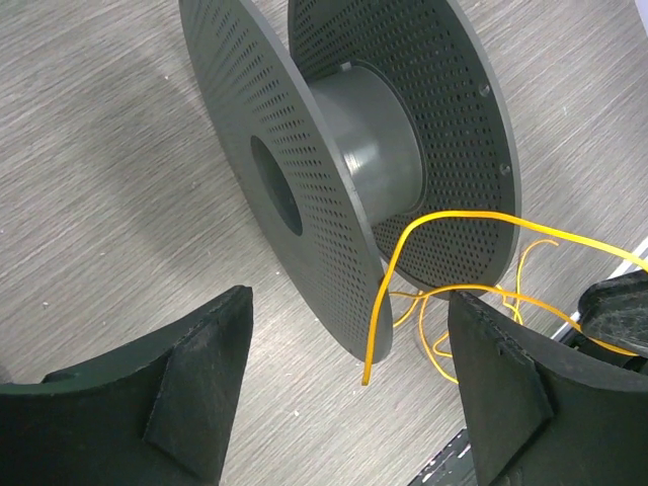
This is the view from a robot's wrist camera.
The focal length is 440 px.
Operator: I'd like the distance from the camera to pixel [393, 226]. Don't use digits.
Robot: two hundred sixty-eight millimetres
Operator: Report the depth value at pixel [484, 135]. Don't use digits.
Robot: one hundred fifty-nine millimetres
Operator: Going by depth from the camera, is pixel [64, 87] the nearer one relative to pixel [357, 308]? True or false?
Robot: false
Operator: Looking at this photo, is pixel [83, 300] or pixel [569, 252] farther from where the picture was taken?
Robot: pixel [569, 252]
Operator: please estimate depth for pixel [602, 209]
Don't use digits.
Robot: four hundred thirty-four millimetres
Operator: How far do you reckon pixel [357, 308] is from pixel [83, 300]? Don't use digits.
Robot: two hundred three millimetres
Operator: Compute the norm of the vector from pixel [64, 87] to pixel [484, 135]. Don't use digits.
Robot: two hundred fifty-six millimetres
